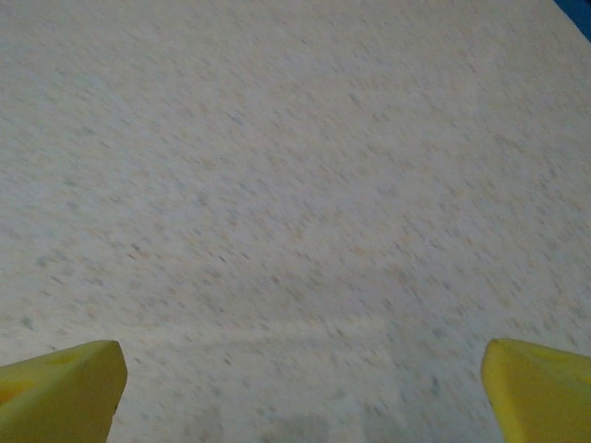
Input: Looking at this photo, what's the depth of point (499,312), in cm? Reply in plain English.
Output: Point (499,312) lies at roughly 17.4 cm from the camera.
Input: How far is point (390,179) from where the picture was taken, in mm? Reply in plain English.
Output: Point (390,179) appears at a camera distance of 219 mm.
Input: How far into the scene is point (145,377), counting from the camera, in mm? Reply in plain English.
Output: Point (145,377) sits 157 mm from the camera.
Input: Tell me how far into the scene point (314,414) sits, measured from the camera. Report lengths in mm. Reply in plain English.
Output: Seen from the camera, point (314,414) lies at a depth of 150 mm.
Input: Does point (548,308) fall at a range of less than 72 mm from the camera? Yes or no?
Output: No.
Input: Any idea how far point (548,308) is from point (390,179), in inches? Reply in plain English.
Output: As the crow flies, point (548,308) to point (390,179) is 4.1 in.
